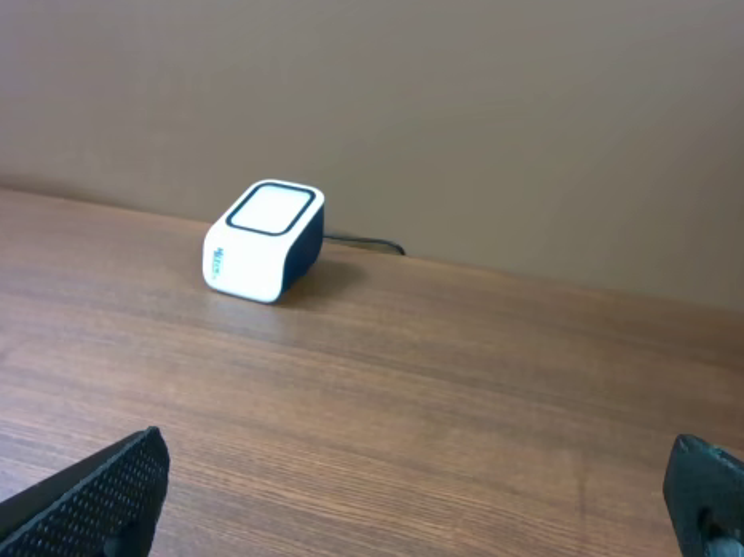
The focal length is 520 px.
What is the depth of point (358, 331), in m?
0.479
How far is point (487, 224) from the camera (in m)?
0.619
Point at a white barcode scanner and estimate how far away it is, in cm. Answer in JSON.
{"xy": [264, 240], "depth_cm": 49.5}
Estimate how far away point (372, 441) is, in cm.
35.5
